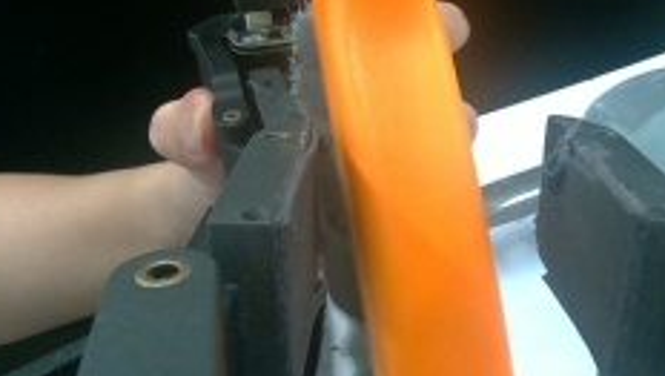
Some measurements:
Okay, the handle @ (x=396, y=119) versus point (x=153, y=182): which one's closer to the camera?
The handle @ (x=396, y=119).
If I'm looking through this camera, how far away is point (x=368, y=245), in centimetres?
9.1 centimetres.
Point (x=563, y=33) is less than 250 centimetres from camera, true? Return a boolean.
True
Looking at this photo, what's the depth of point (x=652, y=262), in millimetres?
67 millimetres.
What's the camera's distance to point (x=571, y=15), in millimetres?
1128 millimetres.
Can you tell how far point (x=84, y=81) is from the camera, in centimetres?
108.2 centimetres.
